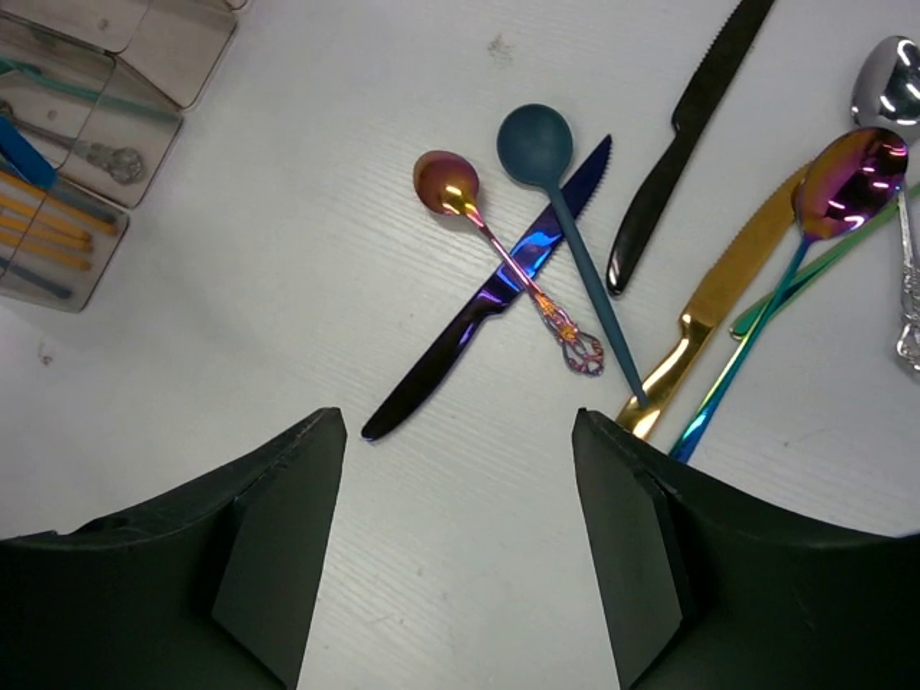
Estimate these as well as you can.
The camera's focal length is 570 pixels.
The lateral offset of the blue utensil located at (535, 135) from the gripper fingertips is 4.2 cm right.
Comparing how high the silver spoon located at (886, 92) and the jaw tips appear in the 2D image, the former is higher.
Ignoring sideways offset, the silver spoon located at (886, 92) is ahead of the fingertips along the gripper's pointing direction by 18.5 cm.
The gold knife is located 19.7 cm from the end effector's fingertips.
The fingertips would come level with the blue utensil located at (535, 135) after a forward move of 20.3 cm.
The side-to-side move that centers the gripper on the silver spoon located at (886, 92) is 20.5 cm right.
